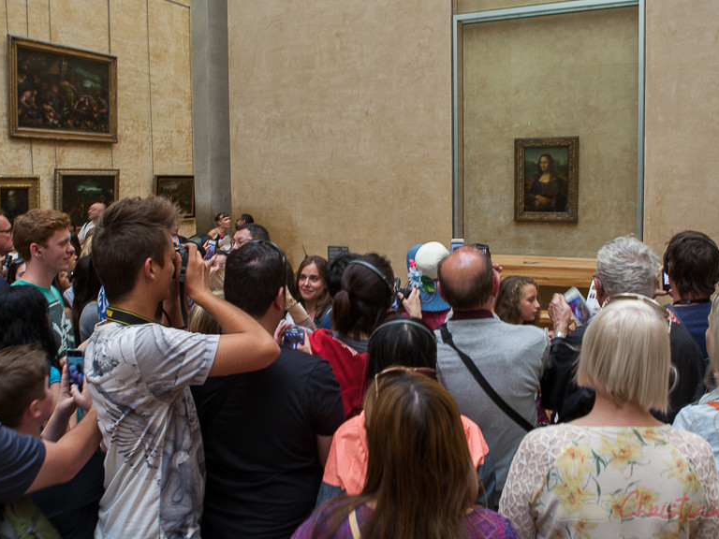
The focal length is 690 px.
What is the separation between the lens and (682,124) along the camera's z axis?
8.71 m

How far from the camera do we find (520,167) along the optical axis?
10704 millimetres

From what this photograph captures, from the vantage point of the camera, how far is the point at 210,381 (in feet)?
8.80

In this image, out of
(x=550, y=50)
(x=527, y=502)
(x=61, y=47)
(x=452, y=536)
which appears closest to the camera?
(x=452, y=536)

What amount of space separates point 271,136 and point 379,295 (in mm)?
8576

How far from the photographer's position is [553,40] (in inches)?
407

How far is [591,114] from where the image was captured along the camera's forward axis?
10236 mm

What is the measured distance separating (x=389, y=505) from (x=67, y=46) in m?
14.1

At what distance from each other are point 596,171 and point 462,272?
7.85 metres

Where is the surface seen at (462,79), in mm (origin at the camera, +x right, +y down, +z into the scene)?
(1645, -3024, 10895)

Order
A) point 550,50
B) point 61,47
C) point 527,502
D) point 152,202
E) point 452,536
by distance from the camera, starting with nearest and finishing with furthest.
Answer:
point 452,536, point 527,502, point 152,202, point 550,50, point 61,47

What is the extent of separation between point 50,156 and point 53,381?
11.5 metres

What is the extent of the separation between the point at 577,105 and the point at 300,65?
14.5 feet

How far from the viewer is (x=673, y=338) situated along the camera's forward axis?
3.33 metres

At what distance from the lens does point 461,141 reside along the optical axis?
35.5 ft

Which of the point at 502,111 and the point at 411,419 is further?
the point at 502,111

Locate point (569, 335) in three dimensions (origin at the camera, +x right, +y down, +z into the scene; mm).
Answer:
(1000, 314, 3241)

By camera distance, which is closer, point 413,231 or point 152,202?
point 152,202

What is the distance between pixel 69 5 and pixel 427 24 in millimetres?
7666

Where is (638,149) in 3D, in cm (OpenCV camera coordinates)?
(387, -167, 942)

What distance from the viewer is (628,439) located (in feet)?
6.83

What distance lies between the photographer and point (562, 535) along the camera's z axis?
212 centimetres

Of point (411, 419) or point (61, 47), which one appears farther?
point (61, 47)
